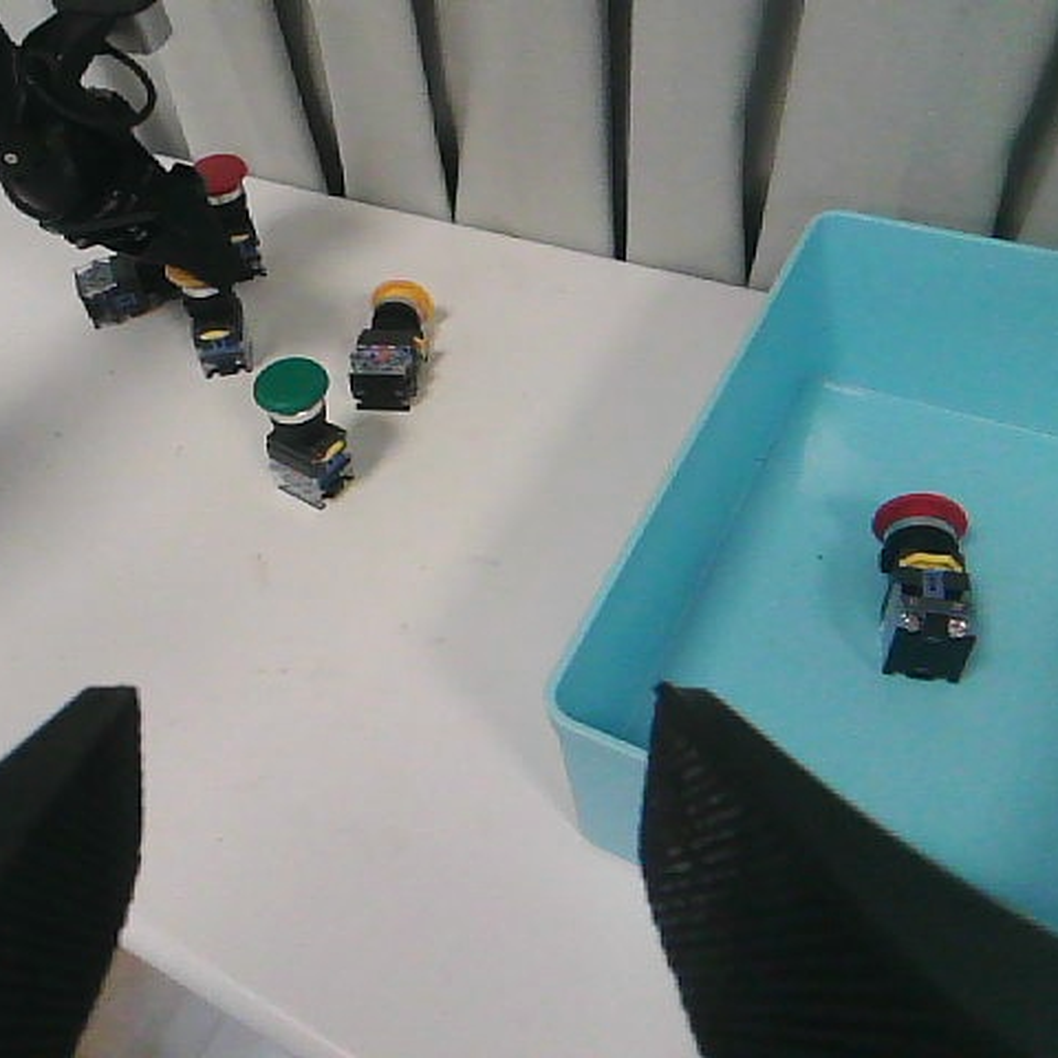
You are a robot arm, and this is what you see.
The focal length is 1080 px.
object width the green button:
0.037 metres
